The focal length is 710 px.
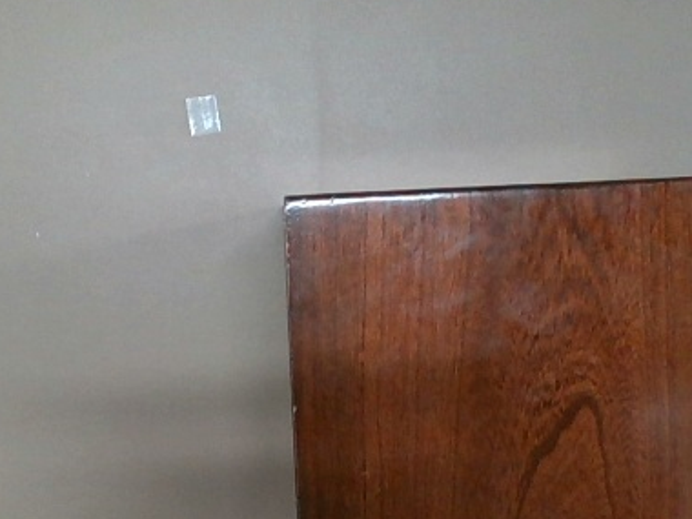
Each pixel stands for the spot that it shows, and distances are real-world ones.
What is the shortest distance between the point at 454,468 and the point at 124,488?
0.321 meters

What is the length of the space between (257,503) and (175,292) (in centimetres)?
19.3

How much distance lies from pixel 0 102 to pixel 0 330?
0.604 feet

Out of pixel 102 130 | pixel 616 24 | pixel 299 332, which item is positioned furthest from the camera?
pixel 616 24

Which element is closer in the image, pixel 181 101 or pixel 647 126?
pixel 181 101

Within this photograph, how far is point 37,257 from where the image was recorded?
1.823 feet

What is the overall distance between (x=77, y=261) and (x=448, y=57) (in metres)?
0.338

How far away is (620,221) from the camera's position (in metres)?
0.386

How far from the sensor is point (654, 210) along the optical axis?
15.25 inches

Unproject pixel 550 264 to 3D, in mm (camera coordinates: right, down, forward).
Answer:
(105, 4, 383)

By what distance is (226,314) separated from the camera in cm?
57.4

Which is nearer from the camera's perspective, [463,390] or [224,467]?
[463,390]

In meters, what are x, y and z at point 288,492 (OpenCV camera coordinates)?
(-0.049, 0.198, 0.583)

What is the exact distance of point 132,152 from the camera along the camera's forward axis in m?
0.560

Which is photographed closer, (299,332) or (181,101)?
(299,332)

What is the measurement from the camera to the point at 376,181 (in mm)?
582

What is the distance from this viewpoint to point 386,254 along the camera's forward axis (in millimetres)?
373

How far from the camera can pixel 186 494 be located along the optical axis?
1.893 ft

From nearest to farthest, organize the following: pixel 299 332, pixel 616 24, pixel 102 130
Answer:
pixel 299 332 → pixel 102 130 → pixel 616 24

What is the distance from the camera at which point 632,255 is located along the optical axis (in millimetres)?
387

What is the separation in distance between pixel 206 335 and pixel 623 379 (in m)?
0.320

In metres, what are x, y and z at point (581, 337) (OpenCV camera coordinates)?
(0.123, 0.042, 0.387)

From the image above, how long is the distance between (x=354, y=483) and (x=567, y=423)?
0.391ft
